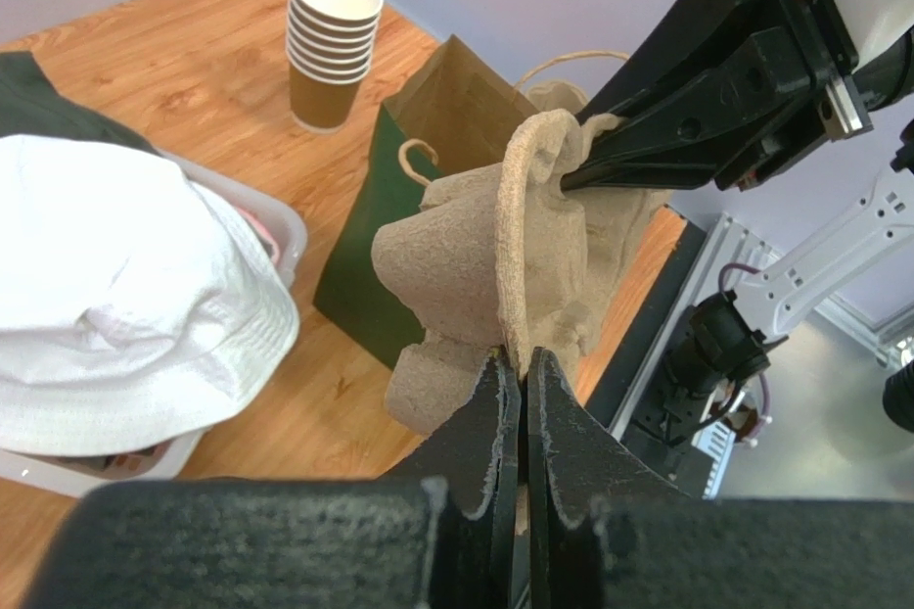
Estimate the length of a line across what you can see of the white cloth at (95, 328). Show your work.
Real size ~ 19.7 cm
Edges: (95, 143), (95, 454)
Size in the image = 454 - 143 = 311 px
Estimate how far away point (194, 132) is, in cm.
67.6
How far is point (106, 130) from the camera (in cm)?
48.8
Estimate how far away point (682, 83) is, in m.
0.235
